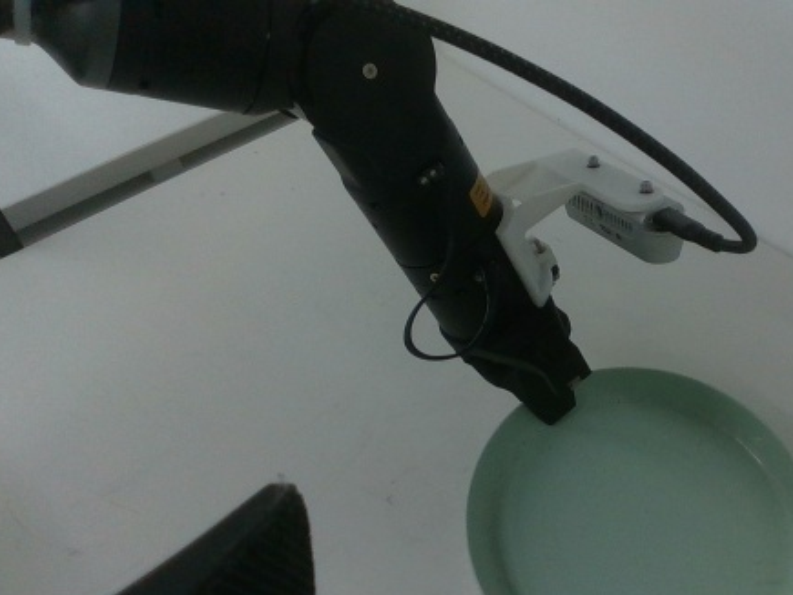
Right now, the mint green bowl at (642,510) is 387 mm from the gripper tips.
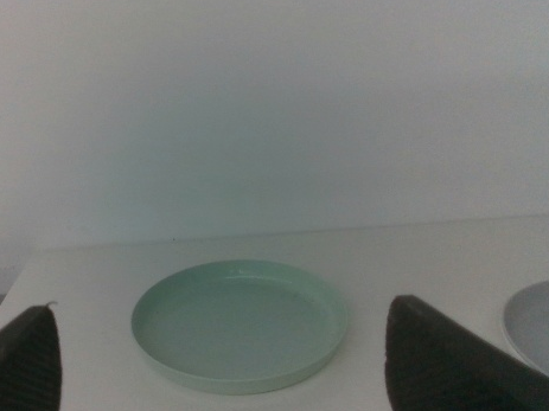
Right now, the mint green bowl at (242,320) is 367 mm from the gripper tips.
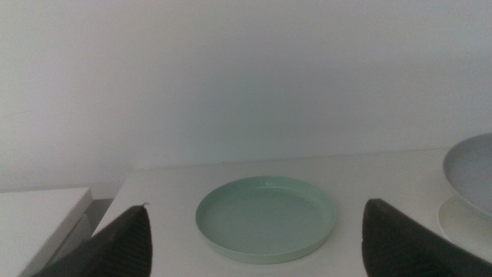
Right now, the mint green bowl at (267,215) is 367 mm from the gripper tips.
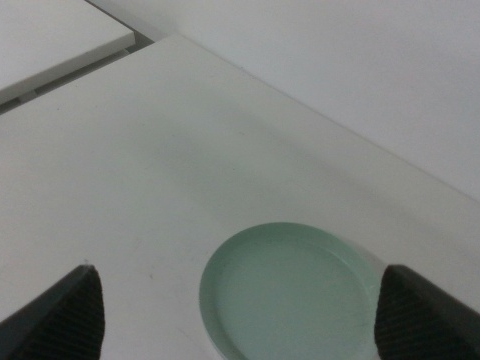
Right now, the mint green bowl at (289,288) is 386 mm from the gripper tips.
